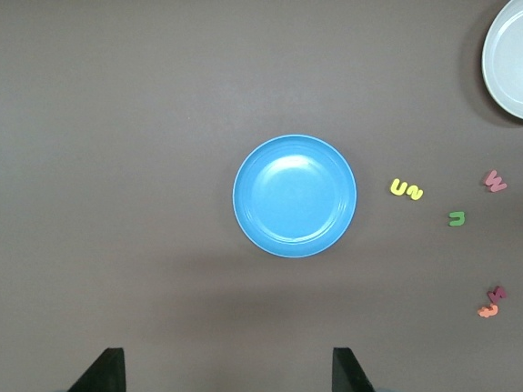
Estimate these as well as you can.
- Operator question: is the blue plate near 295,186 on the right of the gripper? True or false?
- true
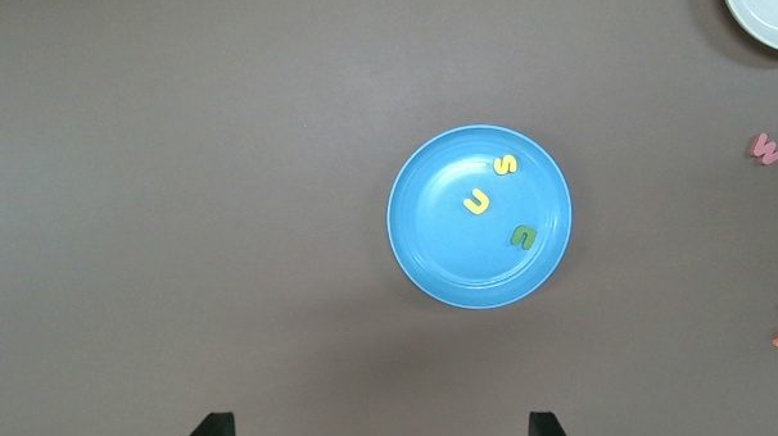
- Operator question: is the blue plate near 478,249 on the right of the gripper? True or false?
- true
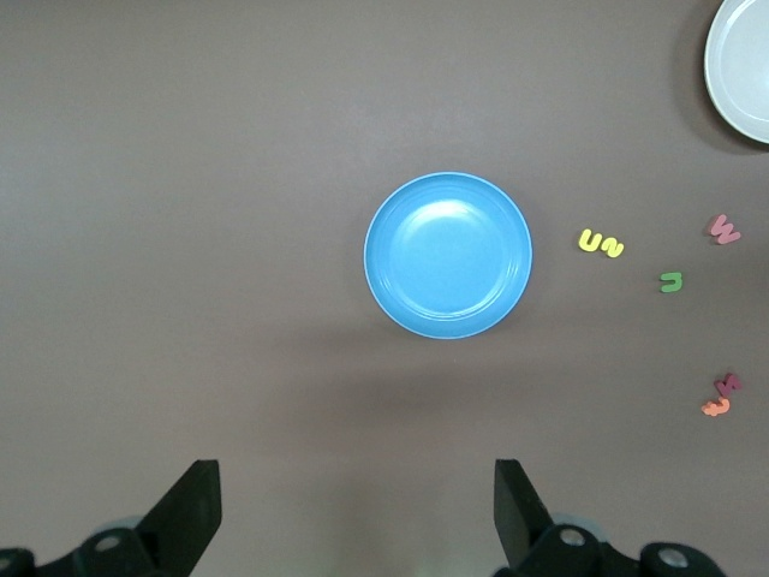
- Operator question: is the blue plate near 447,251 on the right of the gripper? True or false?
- true
